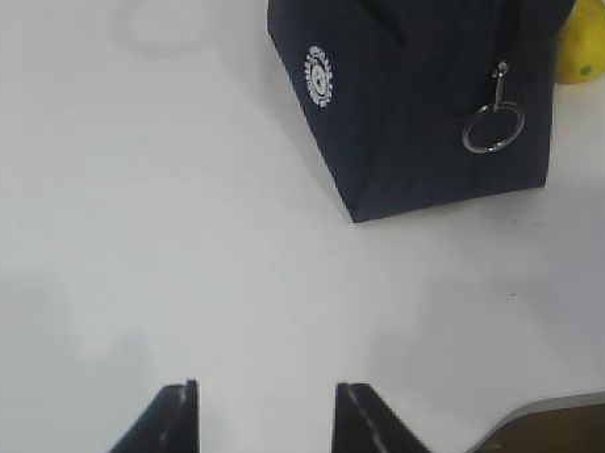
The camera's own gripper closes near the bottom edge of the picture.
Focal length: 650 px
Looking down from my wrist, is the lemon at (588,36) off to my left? no
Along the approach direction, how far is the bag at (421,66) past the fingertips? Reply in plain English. About 0.205 m.
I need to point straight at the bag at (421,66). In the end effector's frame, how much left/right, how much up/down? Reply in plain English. The gripper should go 0.072 m to the right and 0.050 m up.
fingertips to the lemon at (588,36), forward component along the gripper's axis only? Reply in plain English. That'd be 0.337 m.
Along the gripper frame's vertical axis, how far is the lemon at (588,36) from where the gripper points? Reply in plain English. Around 0.057 m up, I think.
